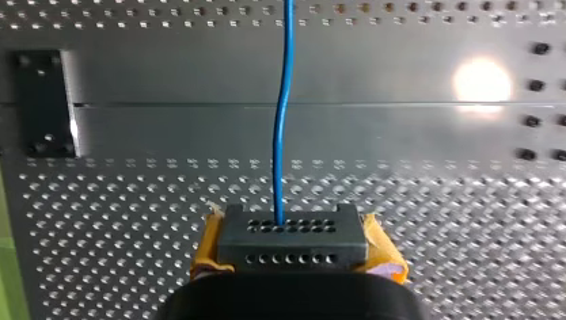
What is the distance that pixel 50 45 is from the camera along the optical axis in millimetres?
374

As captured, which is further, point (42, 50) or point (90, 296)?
point (90, 296)

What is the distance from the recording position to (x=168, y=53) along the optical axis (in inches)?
14.51

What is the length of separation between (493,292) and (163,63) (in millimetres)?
381

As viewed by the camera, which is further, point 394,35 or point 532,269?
point 532,269

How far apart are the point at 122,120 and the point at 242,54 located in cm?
12.8

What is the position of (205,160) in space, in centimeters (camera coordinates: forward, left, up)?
(38.9, 7.4, -0.1)

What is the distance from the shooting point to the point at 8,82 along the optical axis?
0.385 meters

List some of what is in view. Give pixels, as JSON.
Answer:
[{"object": "cable", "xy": [284, 96]}]

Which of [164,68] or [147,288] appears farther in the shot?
[147,288]

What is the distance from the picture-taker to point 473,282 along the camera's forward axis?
39.8cm

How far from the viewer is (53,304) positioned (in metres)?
0.436

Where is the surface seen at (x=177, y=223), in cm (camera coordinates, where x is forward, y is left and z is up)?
(40.7, 10.6, -6.3)

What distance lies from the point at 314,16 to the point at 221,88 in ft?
0.335

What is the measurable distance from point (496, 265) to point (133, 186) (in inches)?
14.17

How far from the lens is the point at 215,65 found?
14.50 inches

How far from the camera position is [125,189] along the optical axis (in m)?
0.401

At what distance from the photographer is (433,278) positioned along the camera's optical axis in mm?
404
